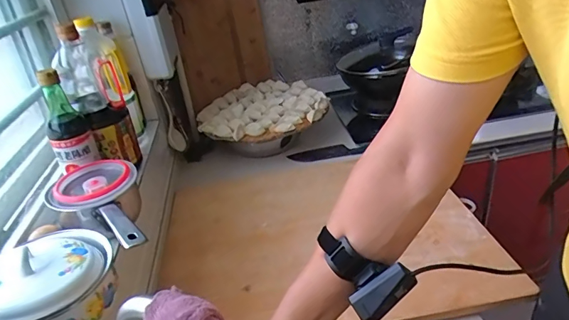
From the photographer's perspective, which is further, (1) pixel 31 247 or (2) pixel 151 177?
(2) pixel 151 177

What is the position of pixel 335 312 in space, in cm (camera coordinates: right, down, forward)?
(5.9, 17.8, 47.2)

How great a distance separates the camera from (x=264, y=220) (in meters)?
0.92

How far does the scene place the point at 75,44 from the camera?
2.509 ft

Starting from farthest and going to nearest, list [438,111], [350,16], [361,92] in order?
[350,16], [361,92], [438,111]

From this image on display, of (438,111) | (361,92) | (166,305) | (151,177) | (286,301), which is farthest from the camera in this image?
(361,92)

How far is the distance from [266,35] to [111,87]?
2.191ft

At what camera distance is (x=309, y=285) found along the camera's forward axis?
18.30 inches

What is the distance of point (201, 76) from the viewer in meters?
1.29

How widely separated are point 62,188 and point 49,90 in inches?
7.07

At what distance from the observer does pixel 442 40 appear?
34.6 centimetres

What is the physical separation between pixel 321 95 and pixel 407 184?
0.81 metres

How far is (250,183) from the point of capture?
42.33 inches

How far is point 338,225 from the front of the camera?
45.1cm

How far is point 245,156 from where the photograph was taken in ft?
3.98

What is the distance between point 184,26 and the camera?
3.800 feet

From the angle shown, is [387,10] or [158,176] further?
[387,10]

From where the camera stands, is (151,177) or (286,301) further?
(151,177)

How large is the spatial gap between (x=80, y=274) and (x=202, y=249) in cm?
39.0

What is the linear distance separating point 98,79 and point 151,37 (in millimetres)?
186

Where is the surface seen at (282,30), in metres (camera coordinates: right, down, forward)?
(-0.006, -0.472, 1.471)

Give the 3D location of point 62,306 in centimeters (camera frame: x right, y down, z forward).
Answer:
(-24.5, 16.2, 44.6)

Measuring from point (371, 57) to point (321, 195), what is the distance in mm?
580
